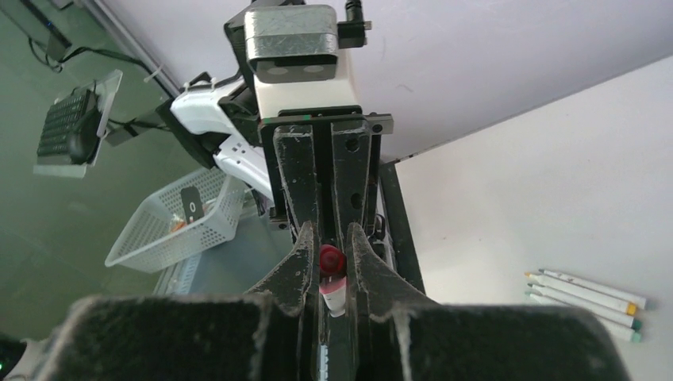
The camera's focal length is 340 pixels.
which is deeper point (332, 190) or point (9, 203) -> point (9, 203)
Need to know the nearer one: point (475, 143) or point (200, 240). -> point (475, 143)
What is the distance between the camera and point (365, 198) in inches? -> 8.4 inches
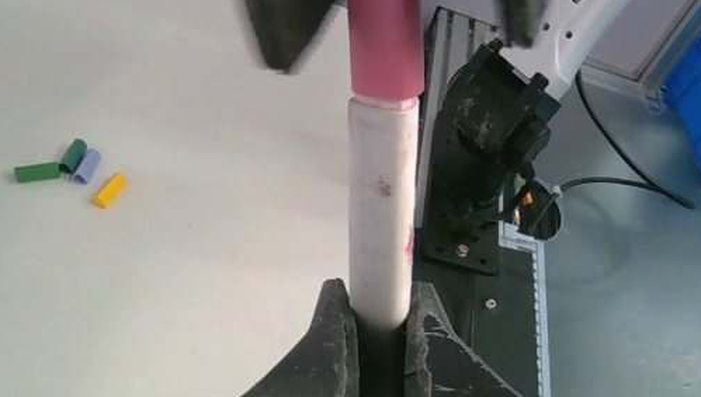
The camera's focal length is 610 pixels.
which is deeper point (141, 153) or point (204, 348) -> point (141, 153)
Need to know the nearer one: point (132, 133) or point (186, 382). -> point (186, 382)
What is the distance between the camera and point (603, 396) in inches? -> 18.4 inches
